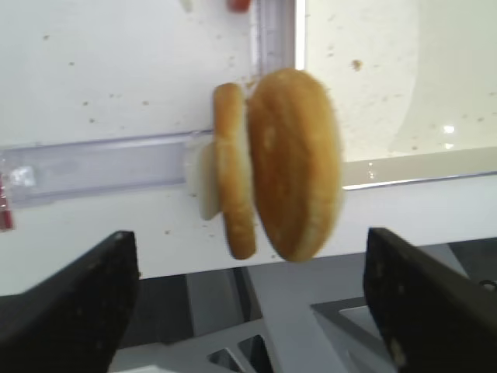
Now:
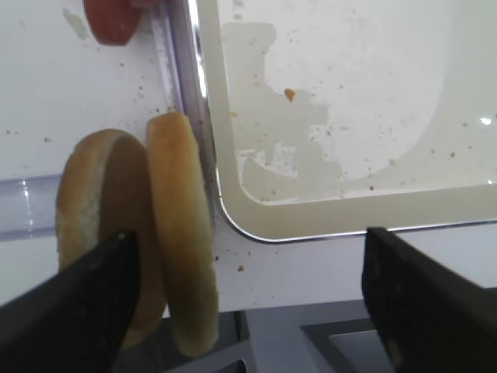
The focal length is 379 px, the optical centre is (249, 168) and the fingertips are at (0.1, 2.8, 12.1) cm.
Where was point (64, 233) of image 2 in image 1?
[226, 151]
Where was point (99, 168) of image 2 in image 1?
[243, 106]
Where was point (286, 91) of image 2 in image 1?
[354, 61]
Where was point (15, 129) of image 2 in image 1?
[119, 92]
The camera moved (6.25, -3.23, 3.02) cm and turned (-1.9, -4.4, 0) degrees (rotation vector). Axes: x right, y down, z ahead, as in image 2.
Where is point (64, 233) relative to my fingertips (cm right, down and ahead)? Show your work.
In image 1: (226, 151)
Lens distortion: small
With the camera's turn undone = (226, 151) rotated by (1.9, 4.4, 0) degrees = (255, 138)
Disparity in x = 255 − 64 = 191 px
Pixels from centre = 255 − 249 = 6 px
Depth = (focal length × move right − pixels from centre × move ahead) ÷ disparity = (379 × 6.25 − 6 × 3.02) ÷ 191 = (2368.75 − 18.12) ÷ 191 = 2350.63 ÷ 191 = 12.3 cm
Right of the camera = (x − centre x) × depth ÷ focal length = (64 − 249) × 12.3 ÷ 379 = -6.0 cm
Down from the camera = (y − centre y) × depth ÷ focal length = (233 − 168) × 12.3 ÷ 379 = 2.1 cm
Offset = (right, down, depth) − fingertips = (-6.0, 2.1, 12.3) − (0.1, 2.8, 12.1) = (-6.1, -0.7, 0.2) cm
Would closing now pinch that exact spot? no
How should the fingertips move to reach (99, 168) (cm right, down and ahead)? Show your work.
In image 1: (243, 106)
Lens distortion: small
With the camera's turn undone = (243, 106) rotated by (1.9, 4.4, 0) degrees = (272, 93)
Disparity in x = 272 − 99 = 173 px
Pixels from centre = 272 − 249 = 23 px
Depth = (focal length × move right − pixels from centre × move ahead) ÷ disparity = (379 × 6.25 − 23 × 3.02) ÷ 173 = (2368.75 − 69.46) ÷ 173 = 2299.29 ÷ 173 = 13.3 cm
Right of the camera = (x − centre x) × depth ÷ focal length = (99 − 249) × 13.3 ÷ 379 = -5.3 cm
Down from the camera = (y − centre y) × depth ÷ focal length = (168 − 168) × 13.3 ÷ 379 = 0.0 cm
Offset = (right, down, depth) − fingertips = (-5.3, 0.0, 13.3) − (0.1, 2.8, 12.1) = (-5.4, -2.8, 1.2) cm
Would closing now pinch that exact spot? no
